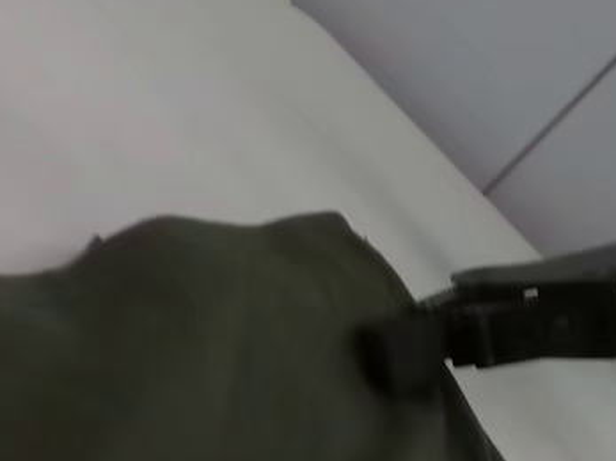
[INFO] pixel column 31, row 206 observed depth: 0.358 m
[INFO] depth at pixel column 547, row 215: 0.863 m
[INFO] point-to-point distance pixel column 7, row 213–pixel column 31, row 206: 0.014 m
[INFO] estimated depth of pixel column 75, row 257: 0.350 m
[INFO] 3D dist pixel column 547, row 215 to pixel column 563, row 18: 0.154 m
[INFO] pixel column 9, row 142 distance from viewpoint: 0.381 m
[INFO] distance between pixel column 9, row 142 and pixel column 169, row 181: 0.079 m
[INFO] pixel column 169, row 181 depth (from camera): 0.445 m
